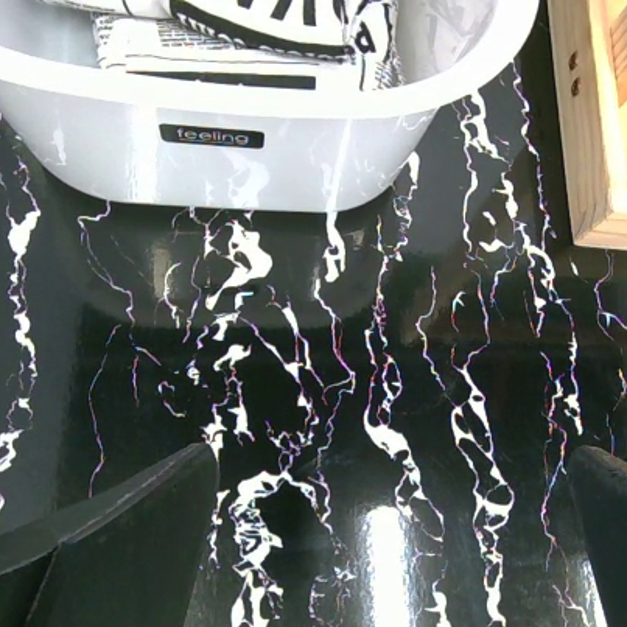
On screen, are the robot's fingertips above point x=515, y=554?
yes
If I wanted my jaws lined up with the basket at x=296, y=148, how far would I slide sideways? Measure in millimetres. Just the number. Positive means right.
-52
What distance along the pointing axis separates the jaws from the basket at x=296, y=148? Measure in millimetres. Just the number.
190
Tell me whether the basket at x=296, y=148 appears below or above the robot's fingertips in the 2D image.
above
